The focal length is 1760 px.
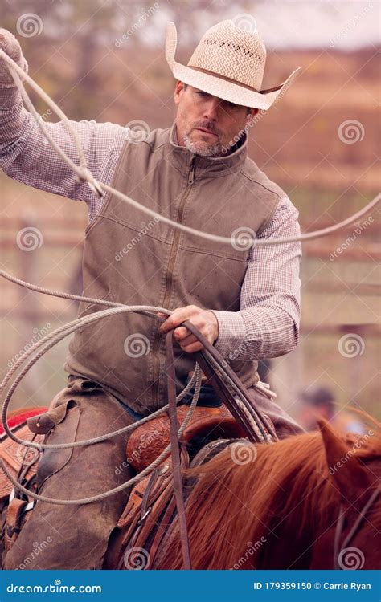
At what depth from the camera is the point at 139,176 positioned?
560 cm

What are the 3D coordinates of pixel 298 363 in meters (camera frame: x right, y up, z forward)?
(0.83, -0.48, 13.45)

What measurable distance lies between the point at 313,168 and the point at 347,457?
11.3m

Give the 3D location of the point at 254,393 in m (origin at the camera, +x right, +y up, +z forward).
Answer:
(0.21, -0.31, 5.82)

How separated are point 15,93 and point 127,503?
1.32m

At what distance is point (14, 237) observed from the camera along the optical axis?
13.6m

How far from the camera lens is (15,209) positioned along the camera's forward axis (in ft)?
52.4

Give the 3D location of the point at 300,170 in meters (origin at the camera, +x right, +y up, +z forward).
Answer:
(0.97, 1.15, 15.50)

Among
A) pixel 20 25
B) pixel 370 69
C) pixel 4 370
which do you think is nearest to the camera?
pixel 20 25

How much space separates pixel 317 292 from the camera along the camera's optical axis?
16078 mm

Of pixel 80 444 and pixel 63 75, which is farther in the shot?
pixel 63 75

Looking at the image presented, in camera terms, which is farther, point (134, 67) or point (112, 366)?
point (134, 67)

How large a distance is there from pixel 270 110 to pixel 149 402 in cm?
1012

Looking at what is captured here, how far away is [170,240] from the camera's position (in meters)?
5.43

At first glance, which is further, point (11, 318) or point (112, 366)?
point (11, 318)

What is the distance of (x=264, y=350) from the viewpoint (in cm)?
533

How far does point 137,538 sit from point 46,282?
11178mm

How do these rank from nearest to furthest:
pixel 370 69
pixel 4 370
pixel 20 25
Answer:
pixel 20 25, pixel 4 370, pixel 370 69

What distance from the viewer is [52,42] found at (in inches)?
506

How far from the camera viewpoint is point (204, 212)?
550 cm

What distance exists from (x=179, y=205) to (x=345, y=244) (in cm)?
366

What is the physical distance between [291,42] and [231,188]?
806cm

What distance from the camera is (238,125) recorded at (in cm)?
560
